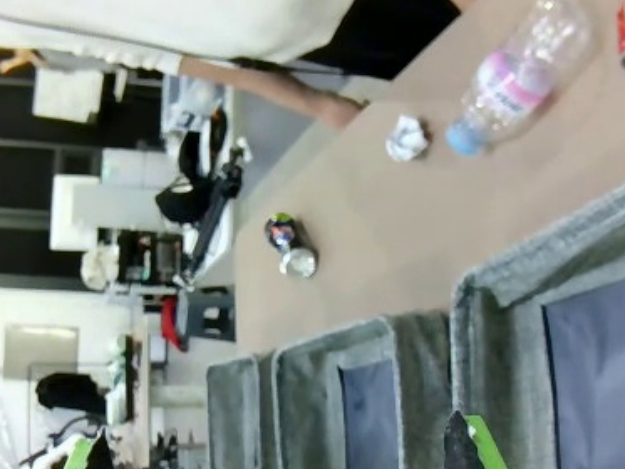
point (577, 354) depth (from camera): 422 millimeters
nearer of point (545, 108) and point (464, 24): point (545, 108)
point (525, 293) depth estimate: 455 millimeters
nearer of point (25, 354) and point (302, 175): point (302, 175)
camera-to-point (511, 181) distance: 518 millimeters
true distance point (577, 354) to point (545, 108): 202 millimeters
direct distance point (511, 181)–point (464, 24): 181 millimeters
